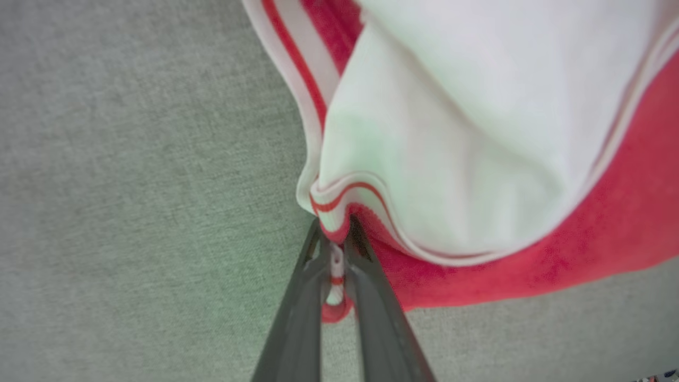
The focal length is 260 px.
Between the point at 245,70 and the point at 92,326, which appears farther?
the point at 92,326

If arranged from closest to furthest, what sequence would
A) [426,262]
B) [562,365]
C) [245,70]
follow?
[245,70] → [426,262] → [562,365]

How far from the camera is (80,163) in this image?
85 millimetres

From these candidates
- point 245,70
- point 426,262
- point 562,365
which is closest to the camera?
point 245,70

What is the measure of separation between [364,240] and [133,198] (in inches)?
3.22

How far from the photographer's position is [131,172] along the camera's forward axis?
8.6 centimetres

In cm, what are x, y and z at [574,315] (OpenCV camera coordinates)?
(10.9, 5.2, 11.5)

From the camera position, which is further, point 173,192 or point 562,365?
point 562,365

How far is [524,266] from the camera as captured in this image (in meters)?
0.102

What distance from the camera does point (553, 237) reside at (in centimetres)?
9.7

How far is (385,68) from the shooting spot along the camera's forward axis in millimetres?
78

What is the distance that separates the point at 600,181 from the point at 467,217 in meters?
0.052

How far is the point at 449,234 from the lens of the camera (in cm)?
9.2

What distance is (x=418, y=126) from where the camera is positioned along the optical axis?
0.273ft

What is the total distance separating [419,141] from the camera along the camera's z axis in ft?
0.277

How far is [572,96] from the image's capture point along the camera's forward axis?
8.0 centimetres

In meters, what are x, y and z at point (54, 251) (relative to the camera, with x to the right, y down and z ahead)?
(-0.112, 0.019, 0.095)

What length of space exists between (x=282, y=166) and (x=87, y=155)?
6.7 cm

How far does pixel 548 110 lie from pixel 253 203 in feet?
0.336

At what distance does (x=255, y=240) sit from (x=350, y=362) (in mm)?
75

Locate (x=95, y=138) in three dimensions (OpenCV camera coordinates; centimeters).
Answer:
(-8.2, -2.2, 8.3)

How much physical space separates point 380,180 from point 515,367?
126 millimetres

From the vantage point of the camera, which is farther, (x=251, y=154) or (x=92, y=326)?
(x=92, y=326)
